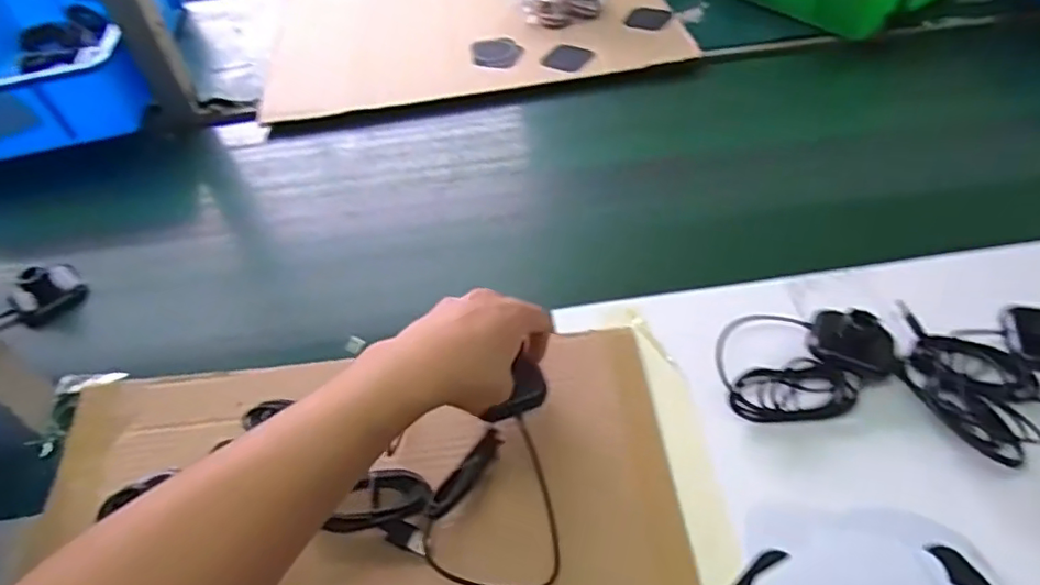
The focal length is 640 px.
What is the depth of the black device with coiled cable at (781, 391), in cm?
46.7
